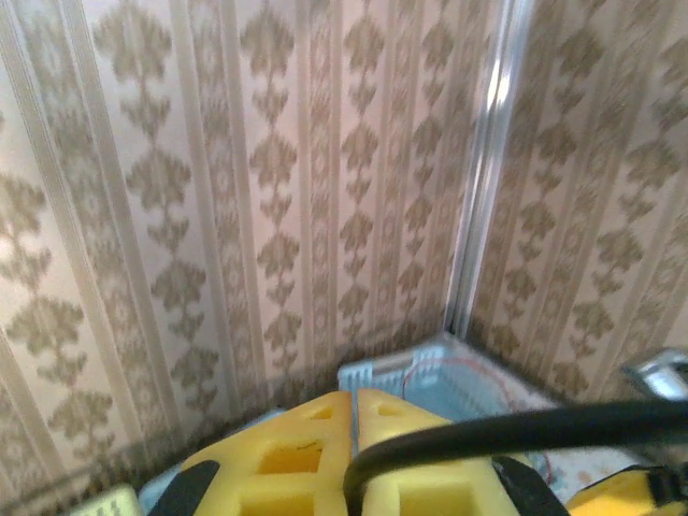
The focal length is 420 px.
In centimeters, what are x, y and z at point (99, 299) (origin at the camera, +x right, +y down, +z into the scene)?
(-28.0, 4.6, 46.8)

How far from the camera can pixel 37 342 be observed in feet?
1.46

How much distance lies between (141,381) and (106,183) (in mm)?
264

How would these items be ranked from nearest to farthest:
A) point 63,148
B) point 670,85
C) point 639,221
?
point 63,148
point 670,85
point 639,221

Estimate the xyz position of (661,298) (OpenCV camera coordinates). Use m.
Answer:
(0.468, 0.059, 0.618)

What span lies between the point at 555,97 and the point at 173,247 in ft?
2.01

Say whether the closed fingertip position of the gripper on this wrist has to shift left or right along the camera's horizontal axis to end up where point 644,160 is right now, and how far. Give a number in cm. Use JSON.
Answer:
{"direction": "right", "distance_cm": 42.0}

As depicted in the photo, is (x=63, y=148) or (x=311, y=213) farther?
(x=311, y=213)

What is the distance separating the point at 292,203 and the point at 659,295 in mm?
559

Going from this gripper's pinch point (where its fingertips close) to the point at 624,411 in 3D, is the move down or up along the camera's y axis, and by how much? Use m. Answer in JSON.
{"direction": "up", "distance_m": 0.017}

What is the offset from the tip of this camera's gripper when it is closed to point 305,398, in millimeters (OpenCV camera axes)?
(-78, 220, 667)

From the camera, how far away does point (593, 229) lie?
0.67 metres

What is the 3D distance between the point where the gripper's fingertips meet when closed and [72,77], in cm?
42.7

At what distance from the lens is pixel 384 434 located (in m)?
0.07

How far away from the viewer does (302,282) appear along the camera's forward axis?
0.65 m

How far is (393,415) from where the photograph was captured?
0.258 feet

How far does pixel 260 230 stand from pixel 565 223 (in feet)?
1.66

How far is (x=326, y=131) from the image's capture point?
564 millimetres

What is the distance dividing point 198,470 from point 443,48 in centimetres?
69.0

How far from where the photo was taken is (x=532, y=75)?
2.232ft

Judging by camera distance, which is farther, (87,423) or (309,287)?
(309,287)

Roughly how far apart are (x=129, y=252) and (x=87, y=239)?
0.04 m

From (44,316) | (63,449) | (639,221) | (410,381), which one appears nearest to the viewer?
(44,316)

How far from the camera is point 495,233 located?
0.83m

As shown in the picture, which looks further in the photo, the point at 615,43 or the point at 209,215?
the point at 615,43

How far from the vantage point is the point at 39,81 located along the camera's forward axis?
0.36 meters

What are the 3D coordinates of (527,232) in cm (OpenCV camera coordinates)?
(33.1, -4.8, 76.9)
